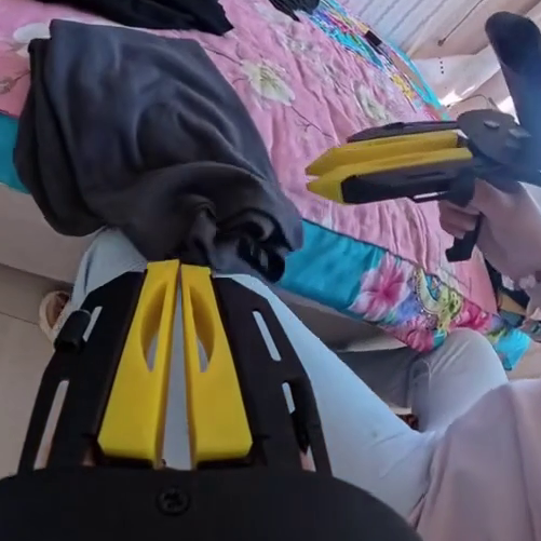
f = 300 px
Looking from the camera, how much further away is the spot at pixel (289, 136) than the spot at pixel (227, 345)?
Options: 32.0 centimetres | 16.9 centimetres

32.0 centimetres

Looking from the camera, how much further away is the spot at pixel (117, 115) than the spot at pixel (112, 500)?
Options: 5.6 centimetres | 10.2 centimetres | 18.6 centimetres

18.6 centimetres

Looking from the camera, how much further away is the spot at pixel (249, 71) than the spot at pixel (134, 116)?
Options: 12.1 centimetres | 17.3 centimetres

17.3 centimetres

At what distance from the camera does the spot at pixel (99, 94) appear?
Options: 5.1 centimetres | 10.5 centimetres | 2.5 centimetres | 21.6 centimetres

21.6 centimetres

